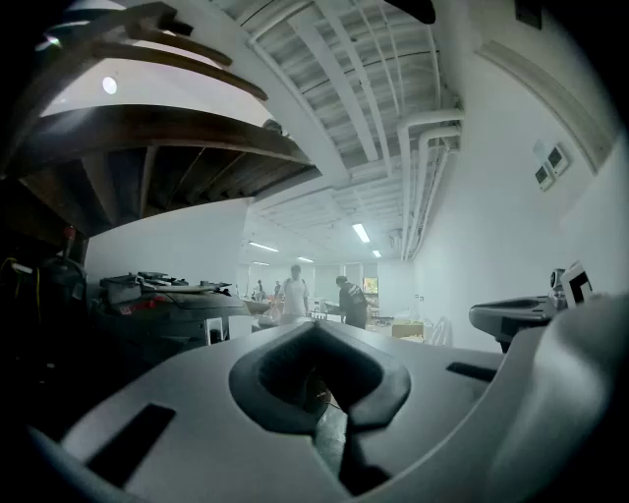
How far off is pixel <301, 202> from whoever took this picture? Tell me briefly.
Looking through the camera, pixel <301, 202> is about 2.75 m away.
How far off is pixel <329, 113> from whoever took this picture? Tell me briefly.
Looking through the camera, pixel <329, 113> is about 1.12 m away.
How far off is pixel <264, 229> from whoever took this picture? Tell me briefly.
Looking through the camera, pixel <264, 229> is about 3.95 m away.
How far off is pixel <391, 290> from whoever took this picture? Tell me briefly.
Looking through the camera, pixel <391, 290> is about 5.45 m away.
